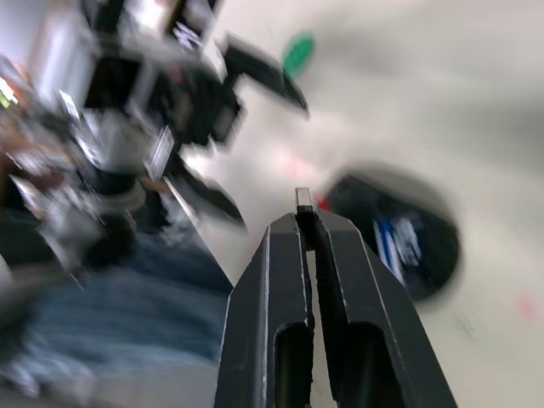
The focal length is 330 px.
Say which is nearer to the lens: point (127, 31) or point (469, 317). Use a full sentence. In this photo, of point (127, 31) and point (469, 317), the one closer to the camera is point (469, 317).
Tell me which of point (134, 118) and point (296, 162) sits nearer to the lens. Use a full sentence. Between point (134, 118) and point (296, 162), the one that comes first in depth is point (134, 118).
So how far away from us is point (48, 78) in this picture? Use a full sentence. From where the picture was taken, point (48, 78) is about 17.6 cm away.
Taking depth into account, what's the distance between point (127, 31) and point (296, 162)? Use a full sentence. The distance separating point (127, 31) and point (296, 162) is roughly 17.5 cm.
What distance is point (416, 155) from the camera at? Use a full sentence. The z-distance from the camera to point (416, 155) is 21.7 cm.
